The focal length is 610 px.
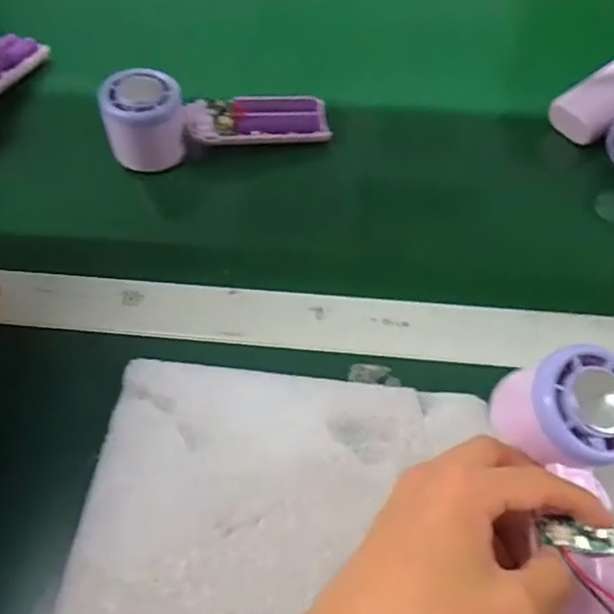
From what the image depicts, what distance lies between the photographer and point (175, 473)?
330 mm

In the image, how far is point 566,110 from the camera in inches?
18.48

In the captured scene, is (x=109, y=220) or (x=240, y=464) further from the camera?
(x=109, y=220)

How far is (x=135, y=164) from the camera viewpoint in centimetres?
47.1

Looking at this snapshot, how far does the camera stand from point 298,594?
11.59 inches

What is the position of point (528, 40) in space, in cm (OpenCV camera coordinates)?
(29.1, -35.1, 80.7)

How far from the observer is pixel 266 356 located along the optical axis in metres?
0.375

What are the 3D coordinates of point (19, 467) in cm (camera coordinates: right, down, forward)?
(-17.5, 9.8, 37.3)

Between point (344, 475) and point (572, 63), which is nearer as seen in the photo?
point (344, 475)

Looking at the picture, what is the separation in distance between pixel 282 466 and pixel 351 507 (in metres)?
0.043

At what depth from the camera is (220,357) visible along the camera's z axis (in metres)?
0.371

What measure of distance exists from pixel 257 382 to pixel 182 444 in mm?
56

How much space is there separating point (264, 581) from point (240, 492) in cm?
4.7

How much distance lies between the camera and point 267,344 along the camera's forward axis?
382 millimetres

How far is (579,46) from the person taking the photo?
76.7 centimetres

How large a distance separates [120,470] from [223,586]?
0.275 ft

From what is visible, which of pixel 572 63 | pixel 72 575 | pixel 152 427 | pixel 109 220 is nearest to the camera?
pixel 72 575

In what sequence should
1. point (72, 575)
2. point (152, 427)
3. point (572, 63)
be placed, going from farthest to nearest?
point (572, 63), point (152, 427), point (72, 575)

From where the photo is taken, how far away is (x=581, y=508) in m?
0.266

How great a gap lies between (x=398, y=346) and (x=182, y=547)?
170mm

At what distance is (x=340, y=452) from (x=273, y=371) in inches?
2.56

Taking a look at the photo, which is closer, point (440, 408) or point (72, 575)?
point (72, 575)

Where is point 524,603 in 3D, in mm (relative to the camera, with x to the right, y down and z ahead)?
(83, 113, 235)
